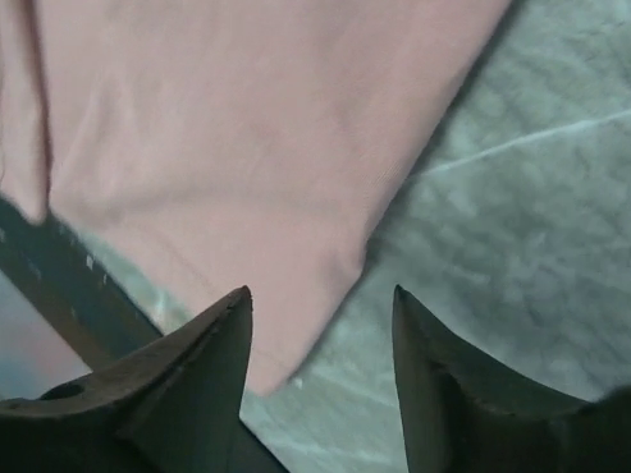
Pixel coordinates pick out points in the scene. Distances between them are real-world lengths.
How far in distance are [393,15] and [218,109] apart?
0.240ft

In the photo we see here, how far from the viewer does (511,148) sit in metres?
0.131

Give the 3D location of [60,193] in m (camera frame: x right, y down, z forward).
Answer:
(-0.140, -0.023, 0.281)

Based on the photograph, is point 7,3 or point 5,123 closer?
point 7,3

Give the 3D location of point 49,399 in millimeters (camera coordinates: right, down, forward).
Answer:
(-37, 23, 71)

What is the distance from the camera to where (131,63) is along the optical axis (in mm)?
194

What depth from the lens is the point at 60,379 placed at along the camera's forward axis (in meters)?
0.444

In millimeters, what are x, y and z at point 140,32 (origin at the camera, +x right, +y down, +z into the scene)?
(-64, -74, 185)

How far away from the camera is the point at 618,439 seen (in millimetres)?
33

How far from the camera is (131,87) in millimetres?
199

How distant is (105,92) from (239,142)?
7.4 cm

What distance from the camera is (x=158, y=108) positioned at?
196 millimetres

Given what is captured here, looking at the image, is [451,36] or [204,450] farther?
[451,36]

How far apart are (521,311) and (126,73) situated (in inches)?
6.64

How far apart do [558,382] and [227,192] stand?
135 millimetres

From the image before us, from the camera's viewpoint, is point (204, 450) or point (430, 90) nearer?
point (204, 450)

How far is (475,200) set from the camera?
14.4cm

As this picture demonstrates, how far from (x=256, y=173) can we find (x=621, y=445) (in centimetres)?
15.7

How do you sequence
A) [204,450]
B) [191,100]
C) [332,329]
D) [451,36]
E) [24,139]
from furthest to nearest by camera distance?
[24,139]
[332,329]
[191,100]
[451,36]
[204,450]

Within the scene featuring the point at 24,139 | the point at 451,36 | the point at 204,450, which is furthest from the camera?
the point at 24,139

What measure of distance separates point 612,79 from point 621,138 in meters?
0.014

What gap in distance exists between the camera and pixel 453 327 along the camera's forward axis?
0.562ft

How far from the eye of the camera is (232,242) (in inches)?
8.51
